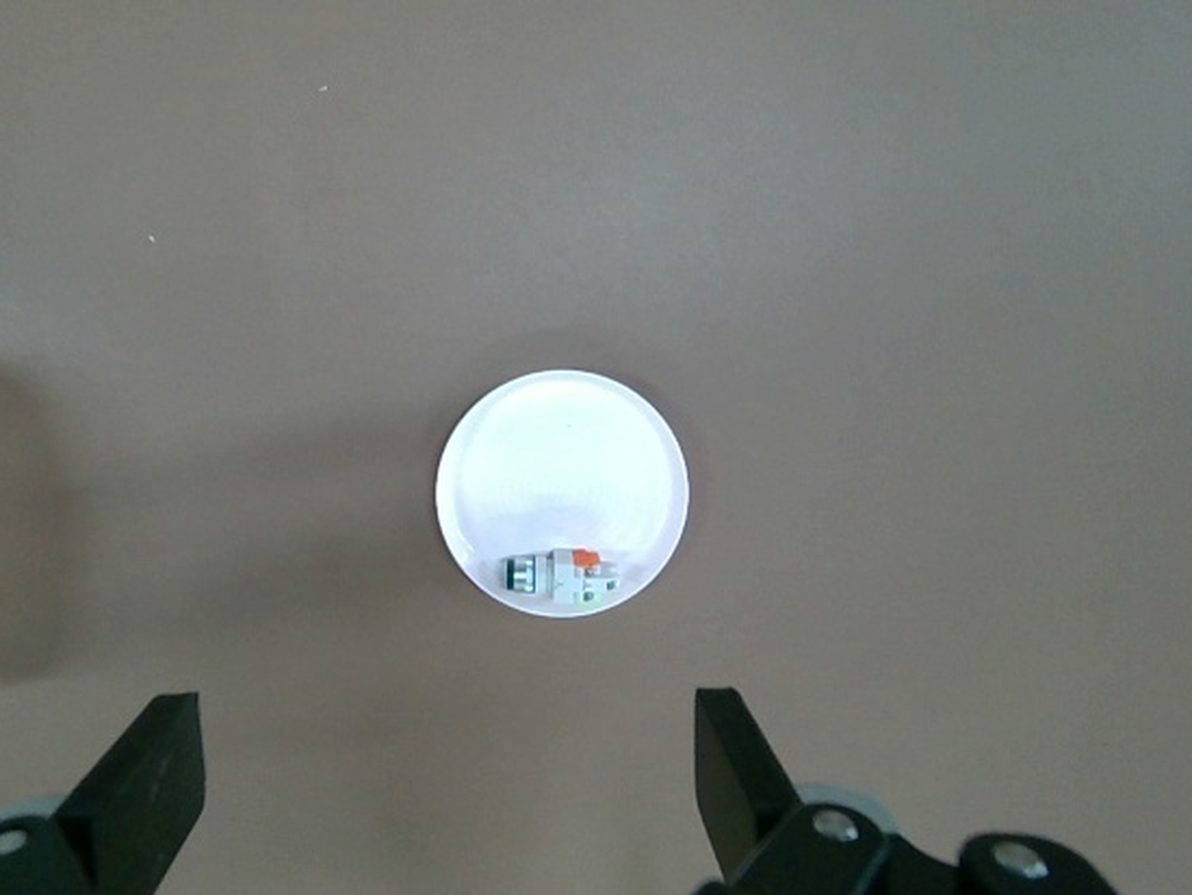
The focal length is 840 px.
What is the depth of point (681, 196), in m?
0.608
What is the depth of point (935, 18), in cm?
59.0
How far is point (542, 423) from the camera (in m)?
0.621
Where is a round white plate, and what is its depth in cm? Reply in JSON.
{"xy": [564, 458], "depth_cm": 62.5}
